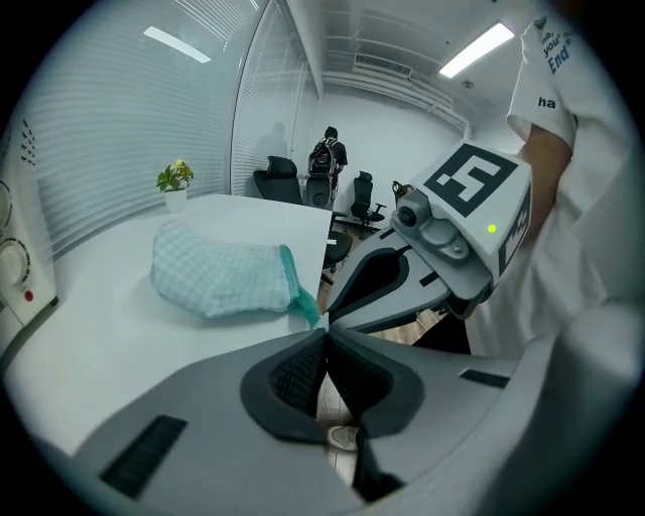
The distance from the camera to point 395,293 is 0.10 m.
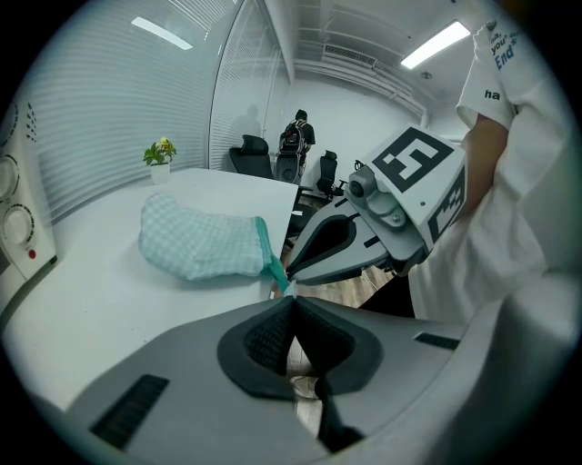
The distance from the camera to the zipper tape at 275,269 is 0.15 m.
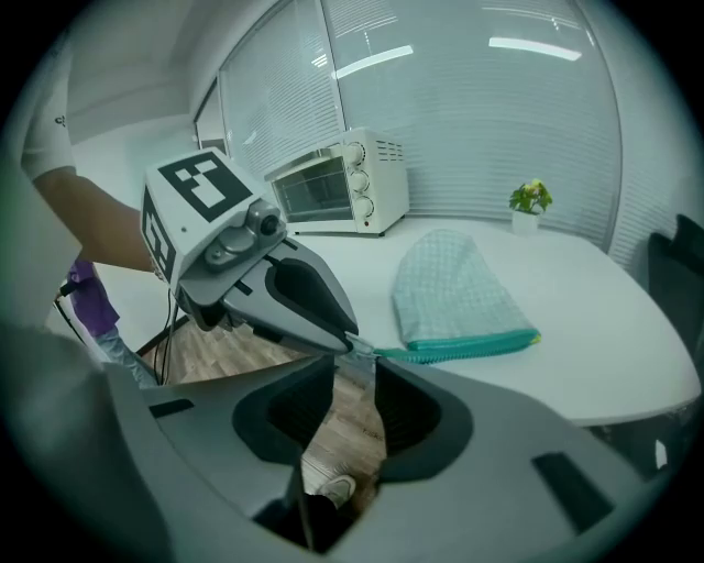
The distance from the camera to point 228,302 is 0.09 m.
